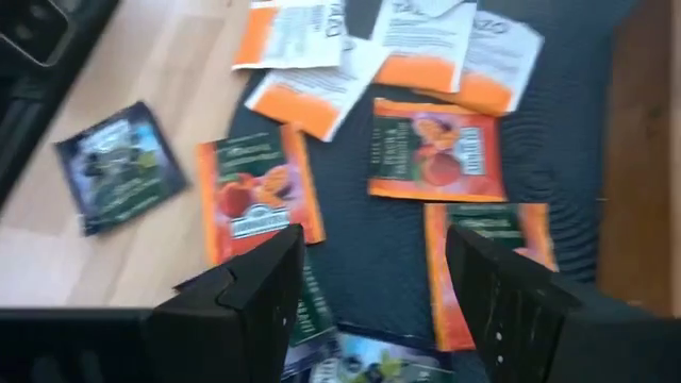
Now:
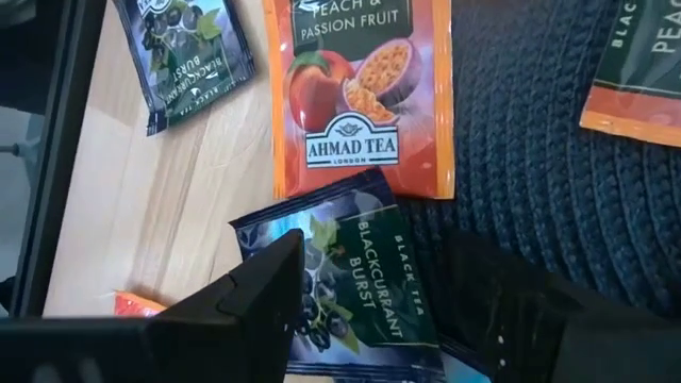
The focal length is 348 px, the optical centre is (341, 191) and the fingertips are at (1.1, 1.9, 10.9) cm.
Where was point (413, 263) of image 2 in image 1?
[317, 280]
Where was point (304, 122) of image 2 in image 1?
[229, 213]
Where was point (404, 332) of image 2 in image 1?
[316, 326]
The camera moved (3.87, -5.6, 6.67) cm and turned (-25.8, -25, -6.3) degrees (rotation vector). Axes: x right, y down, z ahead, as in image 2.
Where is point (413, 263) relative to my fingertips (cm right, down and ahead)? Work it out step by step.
Same point in image 1: (317, 280)
Lens distortion: small
Corrected for the turn = (317, 280) rotated by (25.8, 25, 6.3) degrees = (476, 124)
Shift in y = 124 - 263 = -139 px
Pixels from centre = 124 - 191 = -67 px
Depth = (focal length * move down - pixels from centre * move ahead) / shift = (348 * (-5.6) - (-67) * 6.67) / (-139) = (-1948.8 - (-446.89)) / (-139) = -1501.91 / (-139) = 10.8 cm
Right of the camera = (x - centre x) * depth / focal length = (413 - 341) * 10.8 / 348 = 2.2 cm
Down from the camera = (y - centre y) * depth / focal length = (263 - 191) * 10.8 / 348 = 2.2 cm
From the fingertips = (right, down, depth) - fingertips = (2.2, 2.2, 10.8) - (1.1, 1.9, 10.9) = (1.1, 0.3, -0.1) cm
Would the fingertips close on that exact spot? yes
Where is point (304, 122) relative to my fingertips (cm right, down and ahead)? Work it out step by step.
Same point in image 1: (229, 213)
Lens distortion: small
Corrected for the turn = (229, 213) rotated by (25.8, 25, 6.3) degrees = (392, 45)
Shift in x = 392 - 304 = 88 px
Pixels from centre = 392 - 341 = 51 px
Depth = (focal length * move right - pixels from centre * move ahead) / shift = (348 * 3.87 - 51 * 6.67) / 88 = (1346.76 - 340.17) / 88 = 1006.59 / 88 = 11.4 cm
Right of the camera = (x - centre x) * depth / focal length = (304 - 341) * 11.4 / 348 = -1.2 cm
Down from the camera = (y - centre y) * depth / focal length = (122 - 191) * 11.4 / 348 = -2.3 cm
From the fingertips = (right, down, depth) - fingertips = (-1.2, -2.3, 11.4) - (1.1, 1.9, 10.9) = (-2.3, -4.2, 0.5) cm
Would the fingertips close on that exact spot? no
